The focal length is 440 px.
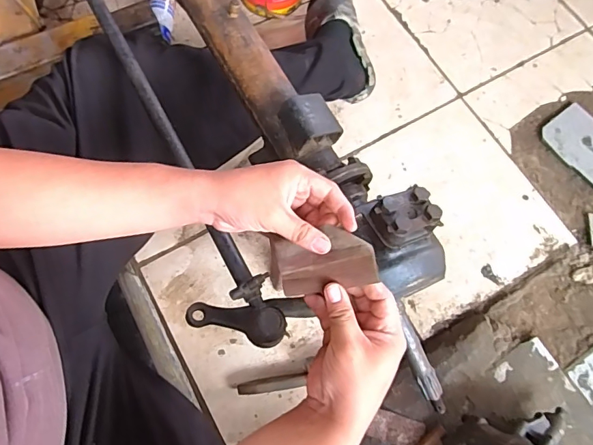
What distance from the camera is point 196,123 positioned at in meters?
0.695

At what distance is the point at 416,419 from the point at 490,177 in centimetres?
51.4

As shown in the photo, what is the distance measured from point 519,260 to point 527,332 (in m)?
0.142

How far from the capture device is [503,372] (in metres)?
0.804

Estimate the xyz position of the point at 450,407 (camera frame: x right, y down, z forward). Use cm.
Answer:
(26.7, 32.1, 77.2)

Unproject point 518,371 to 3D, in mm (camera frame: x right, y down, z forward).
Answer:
(401, 269, 807)

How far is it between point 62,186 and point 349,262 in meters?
0.277

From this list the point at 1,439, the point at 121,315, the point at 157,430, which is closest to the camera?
the point at 1,439

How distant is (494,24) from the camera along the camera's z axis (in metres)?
1.073

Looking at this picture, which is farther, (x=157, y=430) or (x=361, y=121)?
(x=361, y=121)

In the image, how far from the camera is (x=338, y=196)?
1.432ft

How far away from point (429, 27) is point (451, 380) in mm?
801

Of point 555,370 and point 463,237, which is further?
point 463,237

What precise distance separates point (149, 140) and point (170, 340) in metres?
0.401

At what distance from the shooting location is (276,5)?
1.023 m

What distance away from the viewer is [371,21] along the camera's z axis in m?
1.057

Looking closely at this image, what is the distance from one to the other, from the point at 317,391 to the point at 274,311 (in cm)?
11.6

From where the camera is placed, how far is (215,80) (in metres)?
0.697

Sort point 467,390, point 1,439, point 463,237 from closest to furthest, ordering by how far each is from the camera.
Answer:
point 1,439, point 467,390, point 463,237

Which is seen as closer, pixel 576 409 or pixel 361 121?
pixel 576 409

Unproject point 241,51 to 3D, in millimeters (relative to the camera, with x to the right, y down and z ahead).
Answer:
(-79, -244, 625)

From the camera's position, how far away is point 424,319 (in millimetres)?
846

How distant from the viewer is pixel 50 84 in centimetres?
58.4
